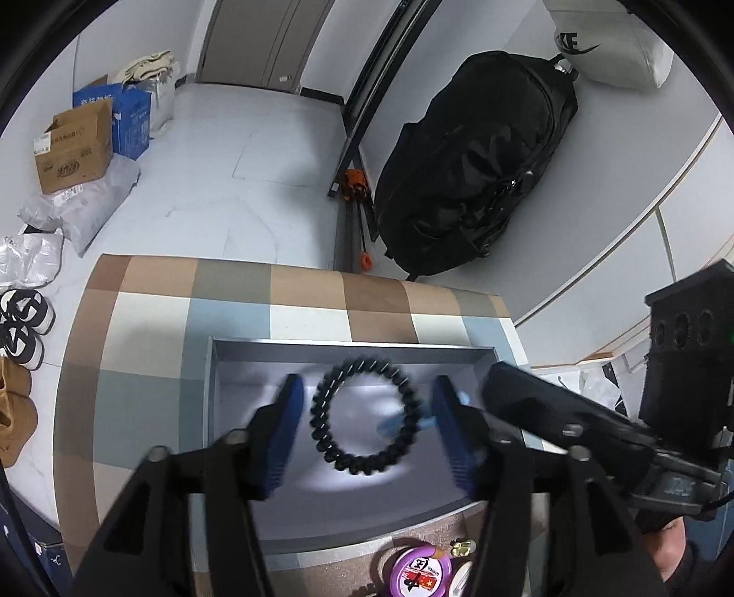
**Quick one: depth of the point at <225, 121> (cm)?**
111.2

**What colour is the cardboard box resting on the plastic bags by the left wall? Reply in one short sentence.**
The cardboard box is brown.

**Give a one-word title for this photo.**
Gripping

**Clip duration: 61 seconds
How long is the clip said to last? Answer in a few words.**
61 seconds

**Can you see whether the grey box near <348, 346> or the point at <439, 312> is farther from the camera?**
point at <439, 312>

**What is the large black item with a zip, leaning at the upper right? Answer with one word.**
Backpack

